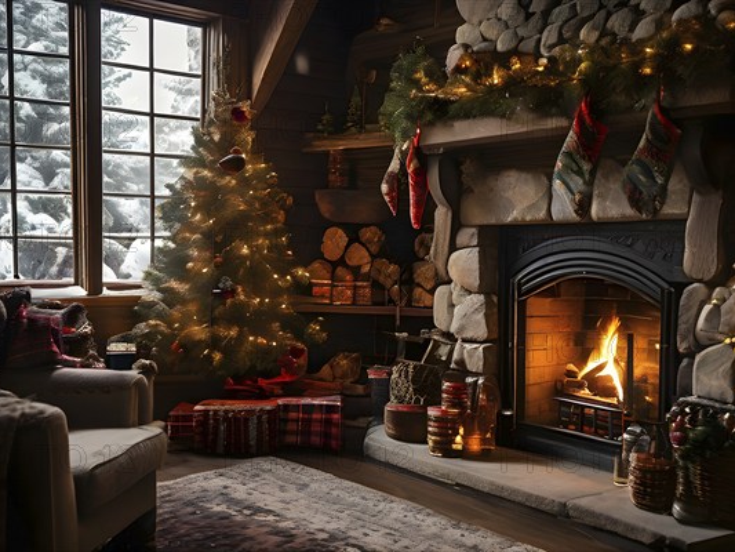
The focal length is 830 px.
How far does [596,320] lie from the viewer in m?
4.13

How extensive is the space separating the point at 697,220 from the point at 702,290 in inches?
10.7

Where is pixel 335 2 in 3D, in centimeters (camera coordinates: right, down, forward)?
(-21, -179, 540)

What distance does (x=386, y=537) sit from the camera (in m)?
2.99

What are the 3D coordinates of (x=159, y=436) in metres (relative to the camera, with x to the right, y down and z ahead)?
(-0.71, 0.55, 2.83)

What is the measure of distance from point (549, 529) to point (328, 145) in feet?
9.45

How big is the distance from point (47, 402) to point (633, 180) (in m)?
2.38

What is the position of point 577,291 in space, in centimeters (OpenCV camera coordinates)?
(106, 8, 418)

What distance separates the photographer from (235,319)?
4.68 m

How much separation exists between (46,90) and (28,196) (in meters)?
0.61

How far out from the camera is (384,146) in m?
5.01

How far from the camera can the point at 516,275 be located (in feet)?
13.5

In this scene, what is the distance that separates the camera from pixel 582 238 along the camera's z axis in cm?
375

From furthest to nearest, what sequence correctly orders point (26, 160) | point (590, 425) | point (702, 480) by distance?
point (26, 160) > point (590, 425) > point (702, 480)

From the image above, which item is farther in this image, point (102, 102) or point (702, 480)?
point (102, 102)

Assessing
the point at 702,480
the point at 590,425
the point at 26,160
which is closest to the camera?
the point at 702,480

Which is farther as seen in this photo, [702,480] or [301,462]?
[301,462]

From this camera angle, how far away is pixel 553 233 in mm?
3911

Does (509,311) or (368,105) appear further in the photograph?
(368,105)

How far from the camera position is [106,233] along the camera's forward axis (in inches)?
193

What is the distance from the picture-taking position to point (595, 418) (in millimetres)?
3813

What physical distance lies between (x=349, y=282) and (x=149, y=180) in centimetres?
138

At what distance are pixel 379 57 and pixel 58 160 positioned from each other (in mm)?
2063
